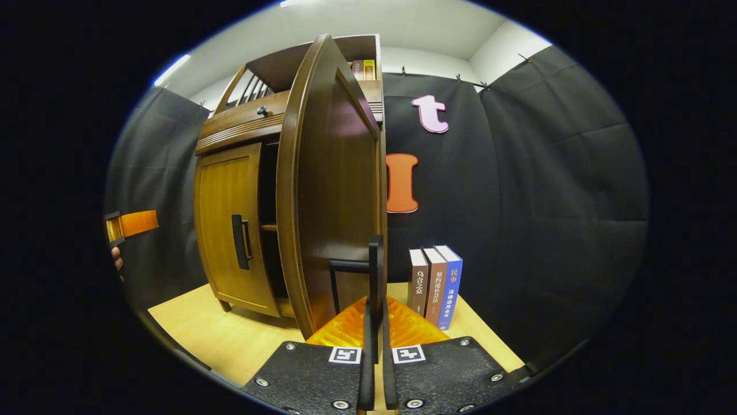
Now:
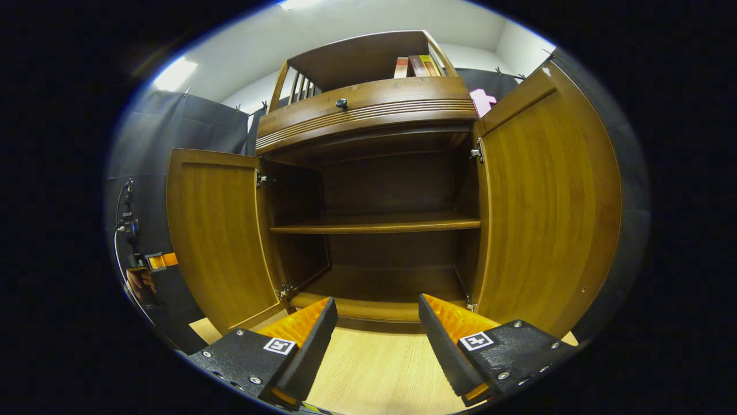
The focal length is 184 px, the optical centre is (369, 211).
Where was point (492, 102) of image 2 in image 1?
[437, 109]
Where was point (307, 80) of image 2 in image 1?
[261, 83]
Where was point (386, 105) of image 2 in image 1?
hidden
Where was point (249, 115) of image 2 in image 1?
[210, 112]
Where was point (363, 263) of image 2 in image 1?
hidden
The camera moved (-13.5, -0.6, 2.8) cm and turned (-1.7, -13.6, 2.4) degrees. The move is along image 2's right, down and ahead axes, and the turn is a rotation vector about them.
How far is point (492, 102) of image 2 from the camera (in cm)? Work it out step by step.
Match in image 1: (437, 109)
Lens distortion: too large to triangulate
Depth by eye ~ 68.8 cm
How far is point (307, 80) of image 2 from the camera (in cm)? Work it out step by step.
Match in image 1: (261, 83)
Lens distortion: too large to triangulate
Depth by eye ~ 70.4 cm
